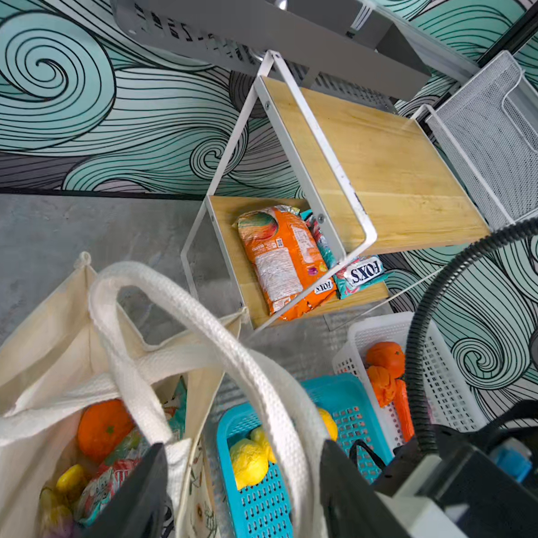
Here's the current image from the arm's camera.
> Please estimate how far the teal-red snack packet at pixel [107, 485] lies ahead of the gripper tips along its pointing axis.
a: 15.9 cm
b: 10.8 cm
b
> How far should the hand move laterally to line up with the yellow lemon at pixel [69, 477]?
a: 17.0 cm left
b: 17.0 cm right
a
> Calculate the gripper-frame translation, excluding approach, that aligns the gripper with the teal-red snack packet at pixel [107, 485].
a: 12.1 cm left, 19.0 cm down
b: 12.1 cm left, 19.0 cm up
c: 12.1 cm right, 19.0 cm up
d: 12.1 cm right, 19.0 cm down
a
> how far ahead along the gripper direction is the yellow lemon at pixel [69, 477]
a: 3.3 cm
b: 12.8 cm
c: 1.7 cm
d: 6.5 cm
b
